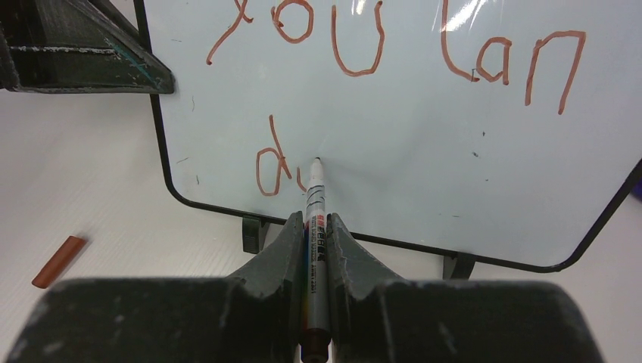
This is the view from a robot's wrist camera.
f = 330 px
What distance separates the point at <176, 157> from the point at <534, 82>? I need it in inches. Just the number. 9.1
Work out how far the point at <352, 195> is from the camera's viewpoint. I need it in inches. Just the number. 9.1
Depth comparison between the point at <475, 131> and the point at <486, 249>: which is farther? point at <486, 249>
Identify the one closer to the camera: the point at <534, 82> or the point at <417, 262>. point at <534, 82>
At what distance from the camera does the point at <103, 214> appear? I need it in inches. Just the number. 10.6
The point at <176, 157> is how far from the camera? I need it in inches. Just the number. 9.3
